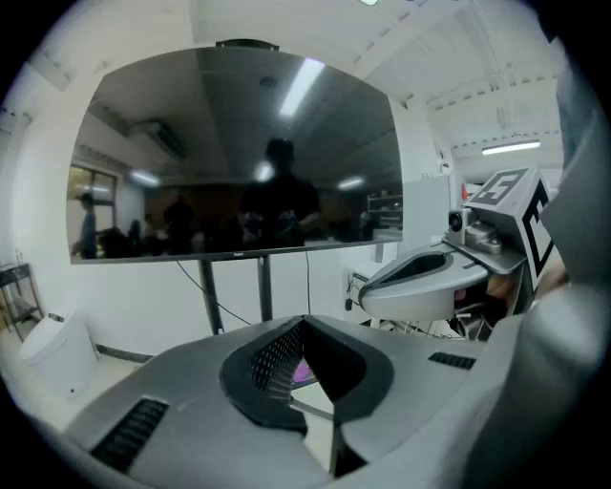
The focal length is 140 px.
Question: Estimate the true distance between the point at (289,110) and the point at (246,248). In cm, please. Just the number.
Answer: 40.4

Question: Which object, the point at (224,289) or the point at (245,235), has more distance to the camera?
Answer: point at (224,289)

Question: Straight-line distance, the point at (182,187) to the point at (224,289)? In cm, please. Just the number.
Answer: 75.8

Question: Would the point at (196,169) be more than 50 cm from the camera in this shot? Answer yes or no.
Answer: no

